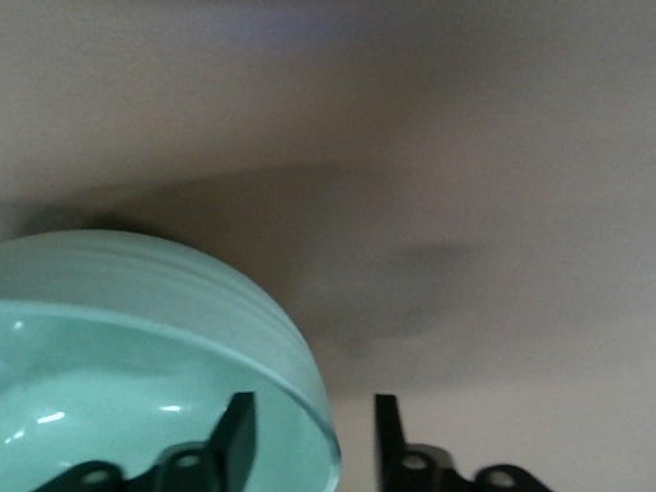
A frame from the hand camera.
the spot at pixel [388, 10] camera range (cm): 11.6
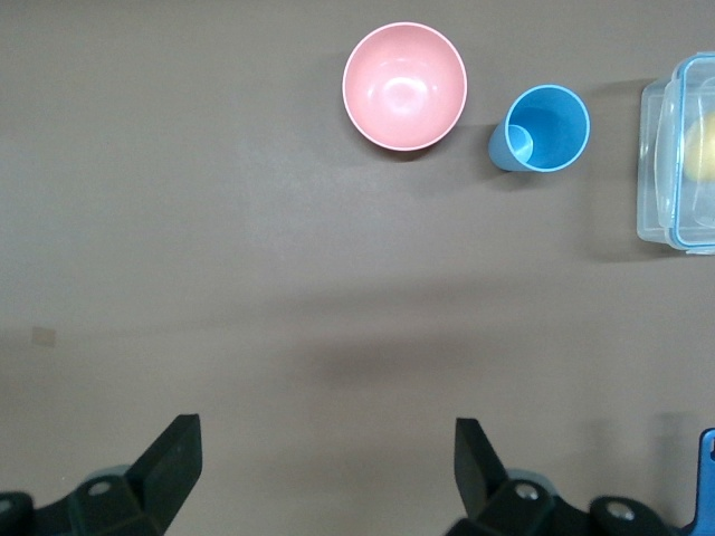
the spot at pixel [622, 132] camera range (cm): 51.9
